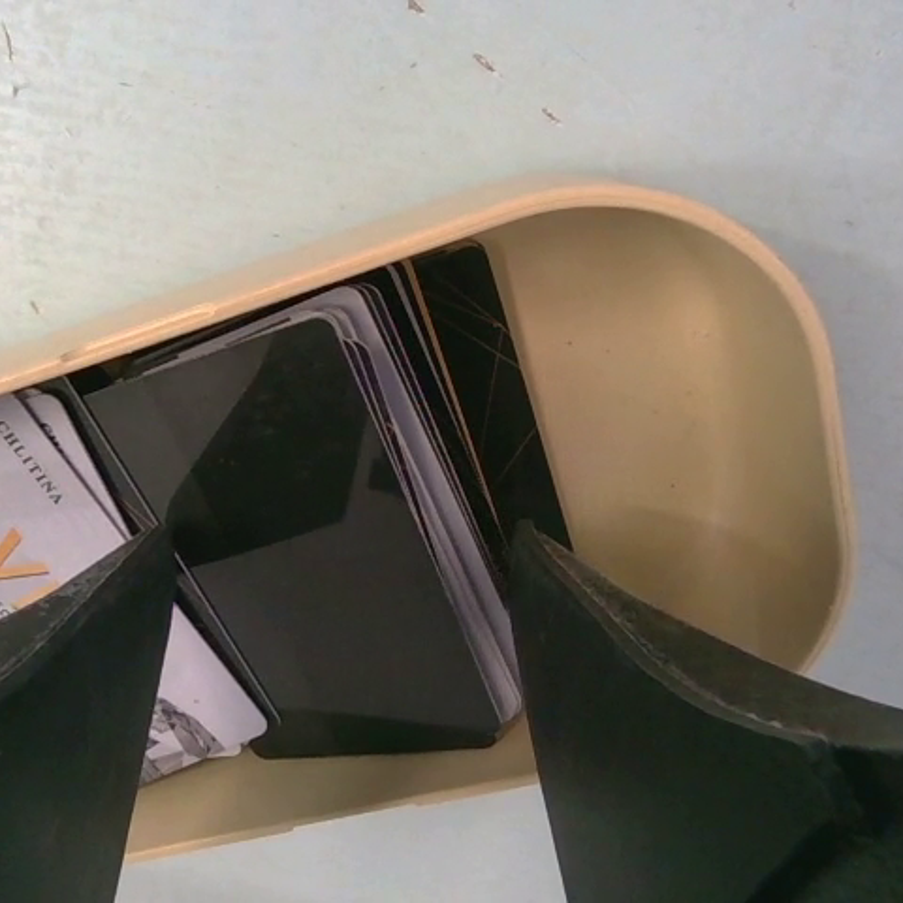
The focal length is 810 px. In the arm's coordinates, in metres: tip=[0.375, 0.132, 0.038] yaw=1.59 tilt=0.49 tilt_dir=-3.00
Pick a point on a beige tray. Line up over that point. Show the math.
Beige tray: at (668, 333)
Spot straight below the gripper: (336, 543)
Offset right in the image ~ 0.062 m
Offset up in the image ~ 0.035 m
Image right, in the arm's axes = (cos(yaw), sin(yaw)) = (cos(1.59), sin(1.59)) = (-0.019, 1.000)
Image up, in the arm's axes = (-sin(yaw), cos(yaw)) = (-1.000, -0.019)
Move = offset right * image right + offset up * image up = 0.062 * (-0.019, 1.000) + 0.035 * (-1.000, -0.019) = (-0.036, 0.061) m
Goal = tip + move = (0.375, 0.132) + (-0.036, 0.061) = (0.339, 0.193) m
Distance to move = sqrt((-0.036)**2 + 0.061**2) = 0.071 m
Lined up already (within 0.02 m)? 0.071 >= 0.02, so no
